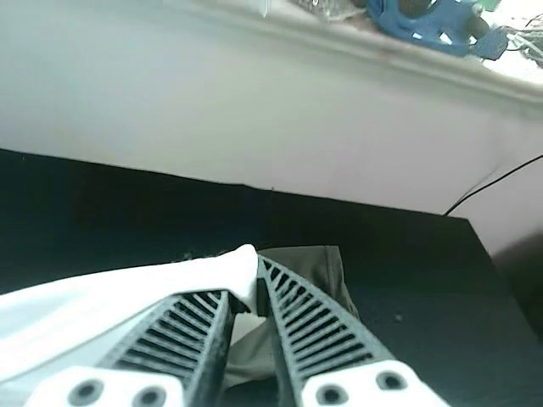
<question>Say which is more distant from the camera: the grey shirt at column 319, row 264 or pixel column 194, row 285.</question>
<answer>The grey shirt at column 319, row 264.</answer>
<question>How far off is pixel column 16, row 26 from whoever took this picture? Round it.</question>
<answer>Approximately 0.40 m.</answer>
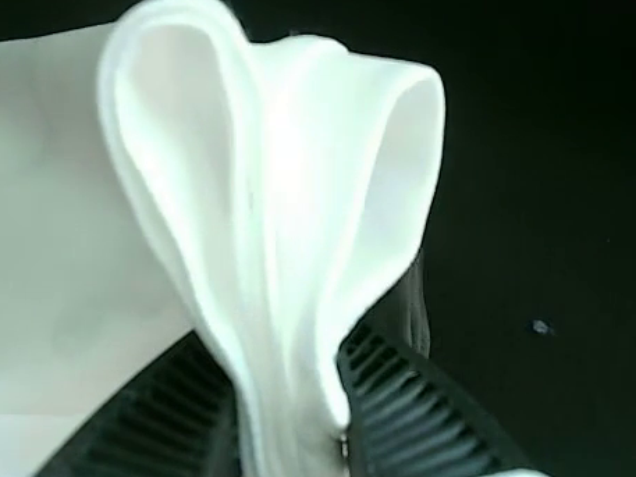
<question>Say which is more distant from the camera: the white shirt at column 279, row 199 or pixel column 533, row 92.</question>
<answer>Pixel column 533, row 92.</answer>
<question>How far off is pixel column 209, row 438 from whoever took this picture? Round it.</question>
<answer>Approximately 0.09 m.</answer>
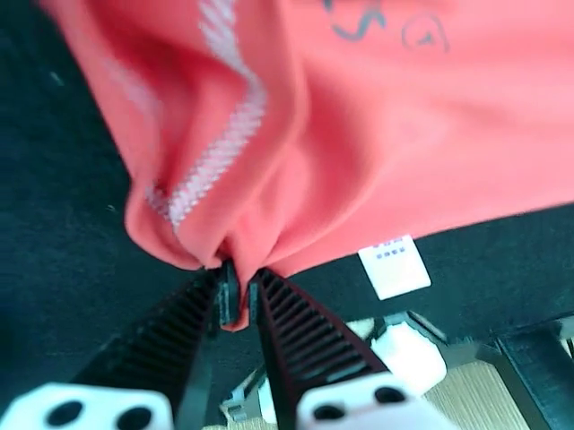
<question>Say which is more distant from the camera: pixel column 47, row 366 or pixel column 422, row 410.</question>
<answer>Pixel column 47, row 366.</answer>
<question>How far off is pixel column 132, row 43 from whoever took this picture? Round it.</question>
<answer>Approximately 0.11 m.</answer>
